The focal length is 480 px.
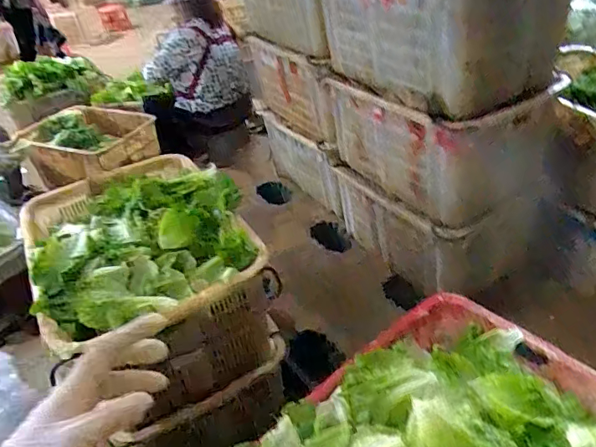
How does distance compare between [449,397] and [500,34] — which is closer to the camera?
[449,397]

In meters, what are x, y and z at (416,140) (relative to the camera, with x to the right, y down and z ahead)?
(0.338, -0.237, 1.349)

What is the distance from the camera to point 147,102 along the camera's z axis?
2.770 m

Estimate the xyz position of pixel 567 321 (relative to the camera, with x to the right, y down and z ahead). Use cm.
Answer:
(98.5, 35.6, 168.8)

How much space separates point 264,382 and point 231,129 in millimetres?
1892

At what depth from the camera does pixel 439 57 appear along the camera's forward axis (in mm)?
1177

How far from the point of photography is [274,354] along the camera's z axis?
1258mm

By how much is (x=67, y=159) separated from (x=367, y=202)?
151.0 cm

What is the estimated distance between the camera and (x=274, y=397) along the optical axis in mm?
1274

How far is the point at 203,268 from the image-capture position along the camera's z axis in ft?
3.646

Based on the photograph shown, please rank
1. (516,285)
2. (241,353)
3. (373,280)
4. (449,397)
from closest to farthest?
(449,397) → (241,353) → (516,285) → (373,280)

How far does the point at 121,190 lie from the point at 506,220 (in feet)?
3.730

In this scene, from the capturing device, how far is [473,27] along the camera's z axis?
43.55 inches

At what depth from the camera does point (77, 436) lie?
0.330 meters

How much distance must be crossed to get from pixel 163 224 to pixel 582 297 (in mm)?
1429

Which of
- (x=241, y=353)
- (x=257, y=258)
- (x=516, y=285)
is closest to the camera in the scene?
(x=257, y=258)

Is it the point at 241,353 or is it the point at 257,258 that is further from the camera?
the point at 241,353

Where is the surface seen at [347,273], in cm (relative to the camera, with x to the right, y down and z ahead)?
(20.4, 20.3, 195.0)

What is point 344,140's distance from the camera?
70.81 inches

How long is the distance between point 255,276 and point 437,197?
2.064 ft

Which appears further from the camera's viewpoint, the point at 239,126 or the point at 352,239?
the point at 239,126

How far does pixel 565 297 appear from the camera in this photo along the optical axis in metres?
1.655

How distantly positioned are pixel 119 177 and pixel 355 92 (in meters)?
0.759
